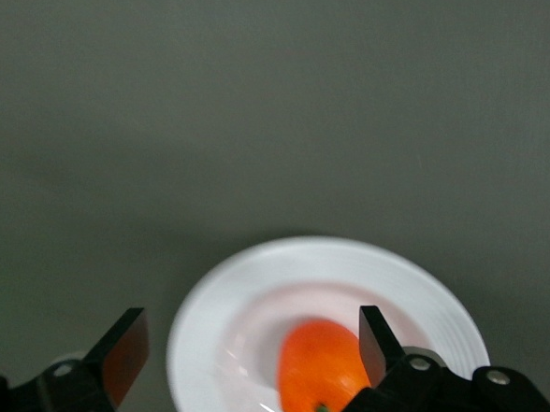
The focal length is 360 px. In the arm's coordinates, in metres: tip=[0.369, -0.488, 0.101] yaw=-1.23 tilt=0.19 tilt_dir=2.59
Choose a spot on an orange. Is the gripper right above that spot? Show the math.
Orange: pixel (322, 374)
Spot straight below the gripper: (280, 259)
Error right in the picture ≈ 0.029 m
Error up in the picture ≈ -0.068 m
Picture right, in the arm's axes = (cos(yaw), sin(yaw)) = (cos(-1.23), sin(-1.23)) = (0.334, -0.942)
Picture up, in the arm's axes = (-sin(yaw), cos(yaw)) = (0.942, 0.334)
Move = error right × picture right + error up × picture up = 0.029 × (0.334, -0.942) + (-0.068) × (0.942, 0.334) = (-0.054, -0.050) m
Goal = tip + move = (0.369, -0.488) + (-0.054, -0.050) = (0.315, -0.538) m
Length of the move = √((-0.054)² + (-0.050)²) = 0.074 m
Lined up (within 0.02 m)? 0.074 ≥ 0.02, so no
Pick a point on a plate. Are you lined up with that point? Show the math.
Plate: pixel (232, 322)
Spot straight below the gripper: (280, 259)
Error right in the picture ≈ -0.038 m
Error up in the picture ≈ -0.052 m
Picture right, in the arm's axes = (cos(yaw), sin(yaw)) = (cos(-1.23), sin(-1.23)) = (0.334, -0.942)
Picture up, in the arm's axes = (-sin(yaw), cos(yaw)) = (0.942, 0.334)
Move = error right × picture right + error up × picture up = -0.038 × (0.334, -0.942) + (-0.052) × (0.942, 0.334) = (-0.062, 0.018) m
Goal = tip + move = (0.369, -0.488) + (-0.062, 0.018) = (0.307, -0.470) m
Length of the move = √((-0.062)² + 0.018²) = 0.065 m
Lined up (within 0.02 m)? 0.065 ≥ 0.02, so no
